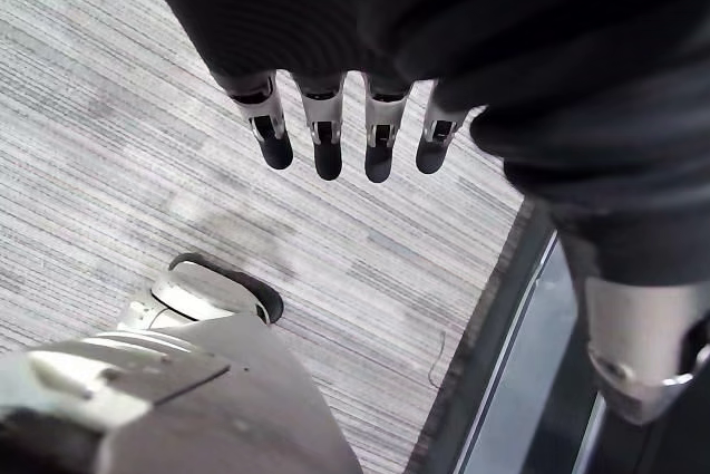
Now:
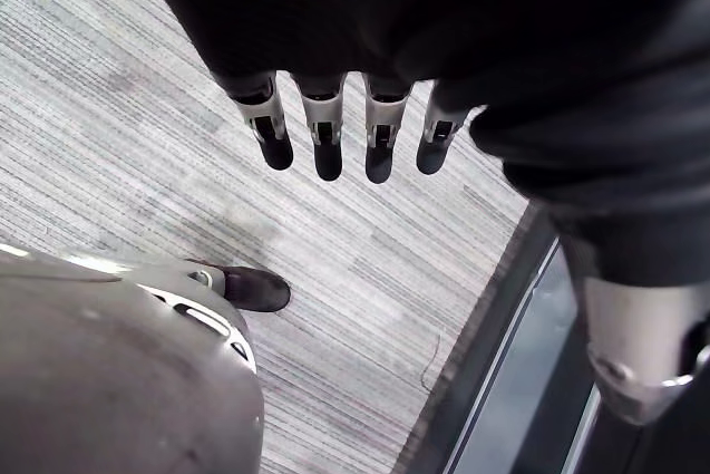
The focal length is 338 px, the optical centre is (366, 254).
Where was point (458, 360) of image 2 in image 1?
[465, 355]
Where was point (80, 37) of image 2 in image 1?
[56, 67]
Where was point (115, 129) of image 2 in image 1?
[100, 156]
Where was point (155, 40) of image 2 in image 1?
[131, 62]
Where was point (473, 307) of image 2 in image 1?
[477, 300]
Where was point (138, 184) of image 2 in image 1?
[129, 209]
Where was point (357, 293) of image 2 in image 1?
[357, 297]
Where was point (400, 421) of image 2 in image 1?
[411, 420]
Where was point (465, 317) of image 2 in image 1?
[469, 311]
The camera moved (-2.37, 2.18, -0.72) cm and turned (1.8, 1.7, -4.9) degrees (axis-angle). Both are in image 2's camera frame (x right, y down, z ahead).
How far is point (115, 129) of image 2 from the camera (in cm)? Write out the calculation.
In image 1: (100, 156)
Lens distortion: small
Without the rotation = (100, 156) rotated by (-1.8, -1.7, 4.9) degrees = (95, 142)
Shift in x = 95 - 115 = -20 px
Pixels from centre = 95 - 366 = -271 px
Depth = (focal length * move right - pixels from centre * move ahead) / shift = (338 * (-2.37) - (-271) * (-0.72)) / (-20) = (-801.06 - 195.12) / (-20) = -996.18 / (-20) = 49.8 cm
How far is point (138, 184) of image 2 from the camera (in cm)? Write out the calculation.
In image 1: (129, 209)
Lens distortion: small
Without the rotation = (129, 209) rotated by (-1.8, -1.7, 4.9) degrees = (119, 198)
Shift in x = 119 - 138 = -19 px
Pixels from centre = 119 - 366 = -247 px
Depth = (focal length * move right - pixels from centre * move ahead) / shift = (338 * (-2.37) - (-247) * (-0.72)) / (-19) = (-801.06 - 177.84) / (-19) = -978.9 / (-19) = 51.5 cm
